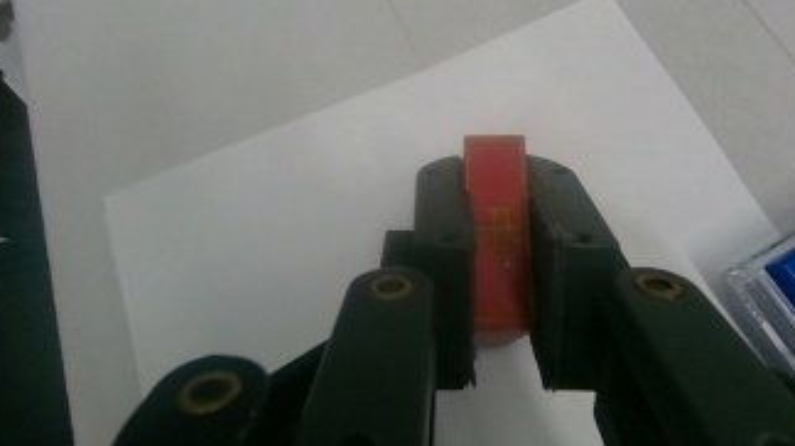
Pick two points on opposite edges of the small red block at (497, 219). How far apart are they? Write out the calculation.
True size ≈ 3.7 cm
Edge pixels: (495, 135), (502, 343)
Size in the image = √((502 - 495)² + (343 - 135)²) = 208 px
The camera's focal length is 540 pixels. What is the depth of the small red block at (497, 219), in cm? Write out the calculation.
Depth = focal length · true size / size in the image = 540 · 3.7 / 208 = 9.6 cm
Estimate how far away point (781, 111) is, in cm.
13.8
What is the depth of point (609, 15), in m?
0.151
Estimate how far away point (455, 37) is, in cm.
15.2
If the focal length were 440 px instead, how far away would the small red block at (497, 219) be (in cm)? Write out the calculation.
Depth = focal length · true size / size in the image = 440 · 3.7 / 208 = 7.8 cm
